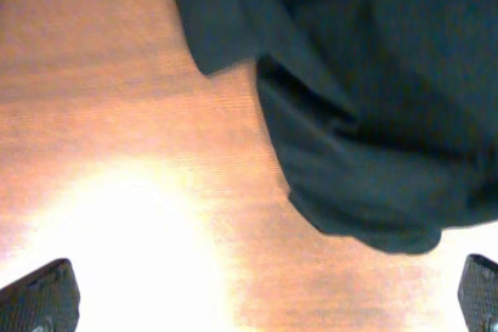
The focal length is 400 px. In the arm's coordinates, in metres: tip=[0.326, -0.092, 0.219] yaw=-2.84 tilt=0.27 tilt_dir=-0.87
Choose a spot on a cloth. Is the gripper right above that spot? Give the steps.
Cloth: pixel (447, 38)
Spot straight below the gripper: (299, 124)
Gap right in the image ~ 0.106 m
Gap up in the image ~ 0.065 m
Image right, in the arm's axes = (cos(yaw), sin(yaw)) = (cos(-2.84), sin(-2.84)) = (-0.955, -0.297)
Image up, in the arm's axes = (-sin(yaw), cos(yaw)) = (0.297, -0.955)
Move = gap right * image right + gap up * image up = 0.106 * (-0.955, -0.297) + 0.065 * (0.297, -0.955) = (-0.082, -0.094) m
Goal = tip + move = (0.326, -0.092) + (-0.082, -0.094) = (0.244, -0.186) m
Distance to move = sqrt((-0.082)**2 + (-0.094)**2) = 0.125 m
Lined up (within 0.02 m)? 0.125 >= 0.02, so no
